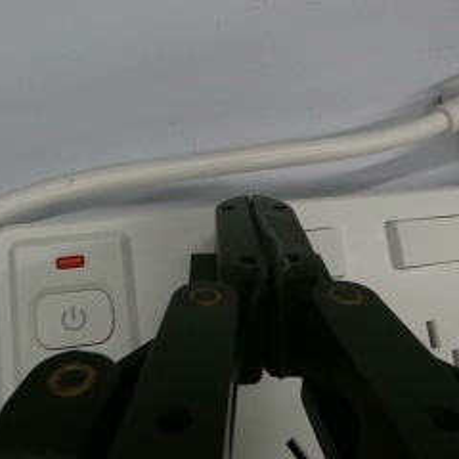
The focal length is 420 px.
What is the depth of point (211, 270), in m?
0.089
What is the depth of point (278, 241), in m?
0.085
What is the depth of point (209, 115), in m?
0.144
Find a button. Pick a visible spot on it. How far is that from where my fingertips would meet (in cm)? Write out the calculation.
Where the fingertips would meet: at (259, 237), depth ≈ 11.2 cm
Button: at (73, 312), depth ≈ 9.9 cm
Ahead = object depth - fingertip depth = 9.9 - 11.2 = -1.3 cm
Right of the fingertips ≈ -4.5 cm
Down from the fingertips ≈ 1.8 cm
Total distance = √(ahead² + right² + down²) = √((-1.3)² + (-4.5)² + 1.8²) = 5.0 cm
